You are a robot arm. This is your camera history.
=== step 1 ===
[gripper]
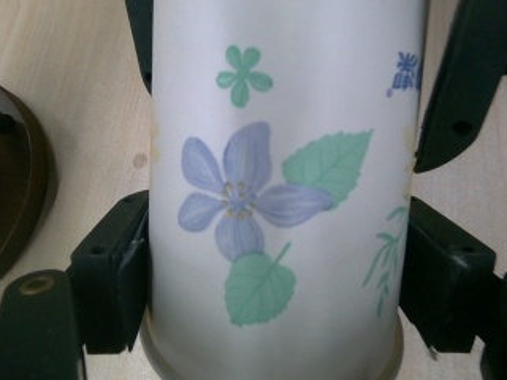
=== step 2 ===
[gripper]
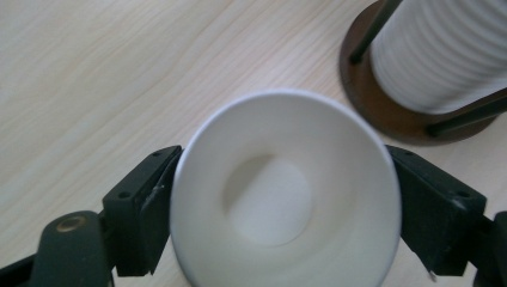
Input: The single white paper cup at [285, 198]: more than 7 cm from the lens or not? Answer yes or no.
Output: yes
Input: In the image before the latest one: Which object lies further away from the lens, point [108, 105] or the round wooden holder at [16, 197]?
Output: point [108, 105]
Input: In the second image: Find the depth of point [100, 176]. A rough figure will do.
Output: 16 cm
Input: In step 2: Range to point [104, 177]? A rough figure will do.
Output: 16 cm
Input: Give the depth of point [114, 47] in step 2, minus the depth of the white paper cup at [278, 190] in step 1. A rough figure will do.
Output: 13 cm
